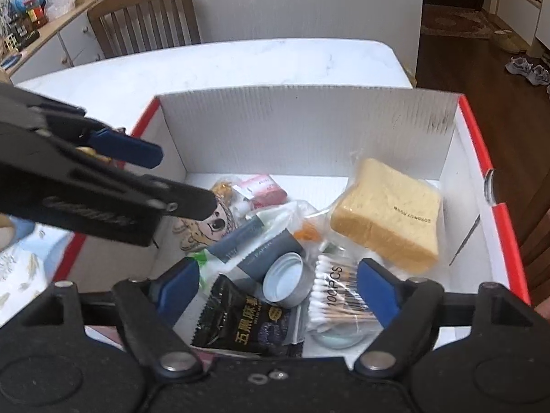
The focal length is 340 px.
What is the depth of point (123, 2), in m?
1.015
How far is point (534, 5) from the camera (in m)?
1.553
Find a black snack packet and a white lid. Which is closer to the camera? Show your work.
Black snack packet: at (234, 320), depth ≈ 20.8 cm
White lid: at (287, 283), depth ≈ 23.0 cm
Depths: 20.8 < 23.0
Closer: black snack packet
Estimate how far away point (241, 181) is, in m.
0.334
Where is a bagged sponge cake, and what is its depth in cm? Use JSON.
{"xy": [389, 213], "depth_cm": 22.1}
